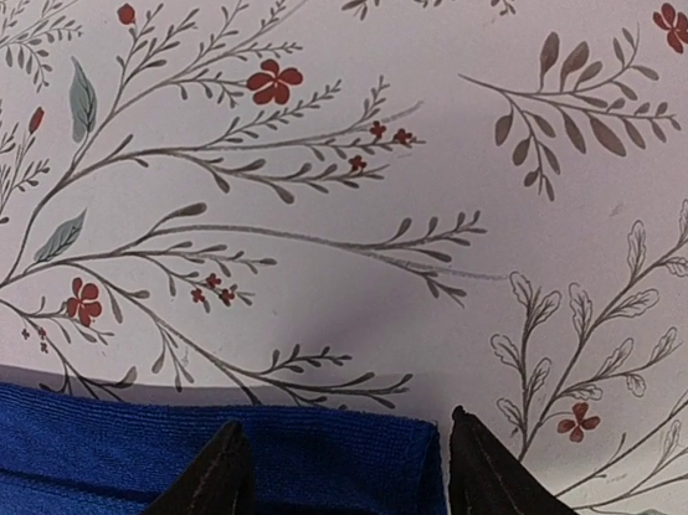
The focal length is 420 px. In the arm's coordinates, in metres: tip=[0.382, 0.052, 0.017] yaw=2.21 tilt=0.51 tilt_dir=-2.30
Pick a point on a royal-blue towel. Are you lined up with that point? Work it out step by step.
Royal-blue towel: pixel (32, 454)
Spot straight below the gripper: (352, 431)
Offset right in the picture ≈ -0.122 m
Offset up in the picture ≈ -0.032 m
Picture right, in the arm's axes = (cos(yaw), sin(yaw)) = (cos(2.21), sin(2.21)) = (-0.597, 0.803)
Picture up, in the arm's axes = (-sin(yaw), cos(yaw)) = (-0.803, -0.597)
Move = offset right · picture right + offset up · picture up = -0.122 · (-0.597, 0.803) + (-0.032) · (-0.803, -0.597) = (0.099, -0.079) m
New position = tip + move = (0.382, 0.052) + (0.099, -0.079) = (0.481, -0.027) m
Distance to move = √(0.099² + (-0.079)²) = 0.127 m
Lined up (within 0.02 m)? 0.127 ≥ 0.02, so no
